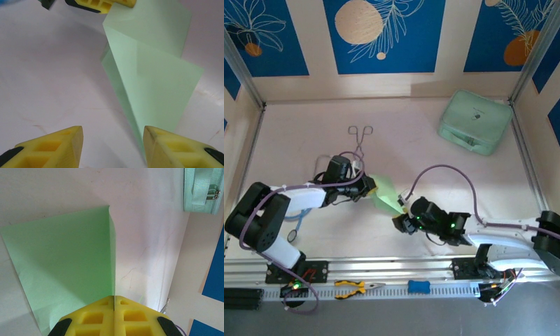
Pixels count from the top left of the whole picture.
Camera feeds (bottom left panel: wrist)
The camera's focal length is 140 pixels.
**From fingertips to the mint-green case seen at (203, 189), what's the distance? (in mm)**
394

**From fingertips to the sheet seen at (66, 269), what's the distance? (in mm)**
52

